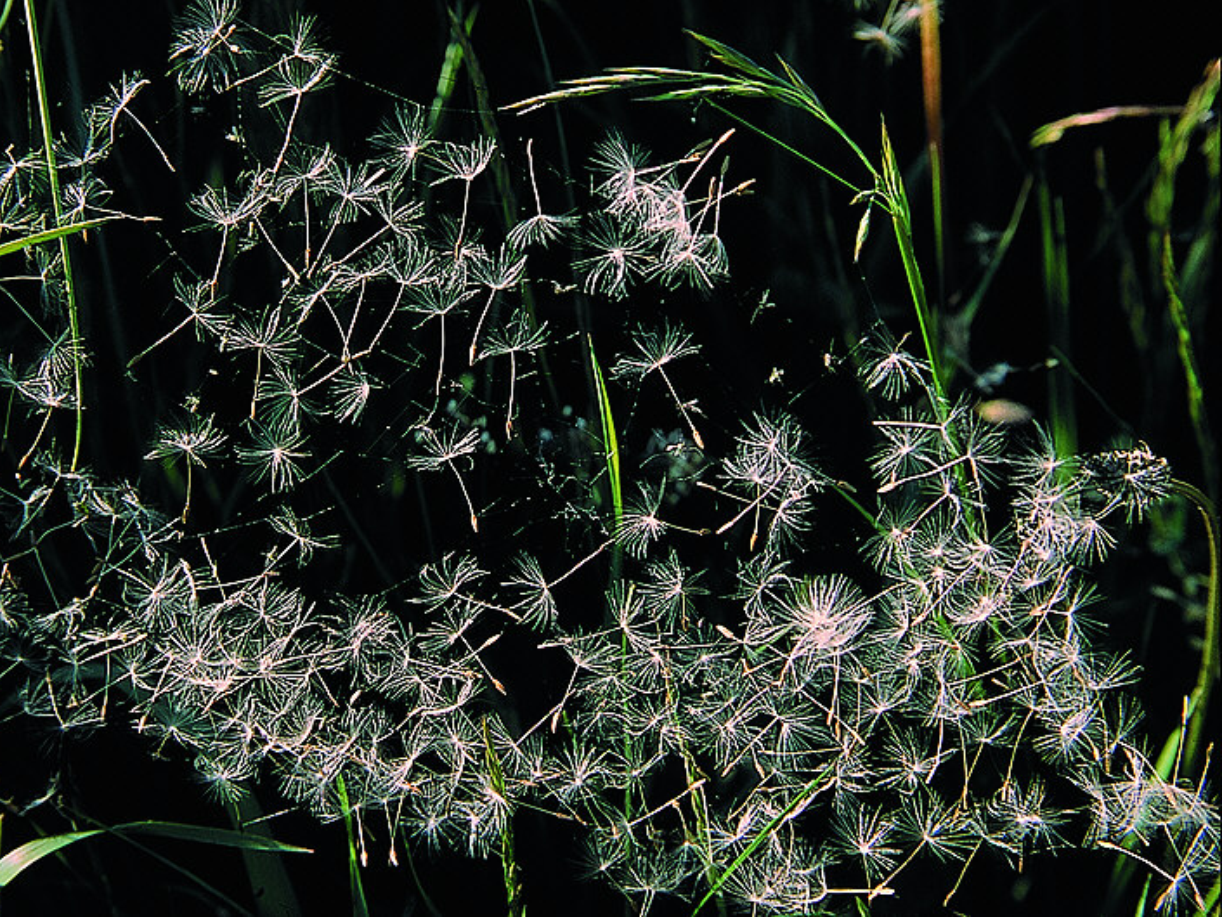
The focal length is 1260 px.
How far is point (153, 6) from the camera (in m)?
0.149
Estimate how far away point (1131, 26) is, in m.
0.141
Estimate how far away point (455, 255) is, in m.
0.141
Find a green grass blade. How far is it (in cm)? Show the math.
Position in the image: (609, 455)
Edge pixels: (590, 335), (619, 576)
Apparent span = √((619 - 590)² + (576 - 335)²) = 243 px
Actual span ≈ 2.7 cm
Distance = focal length · actual span / apparent span = 1260 · 2.7 / 243 = 14.0 cm
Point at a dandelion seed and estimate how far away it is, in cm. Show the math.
Position in the image: (656, 363)
Edge pixels: (643, 331), (701, 446)
Apparent span = √((701 - 643)² + (446 - 331)²) = 129 px
Actual span ≈ 1.4 cm
Distance = focal length · actual span / apparent span = 1260 · 1.4 / 129 = 13.7 cm
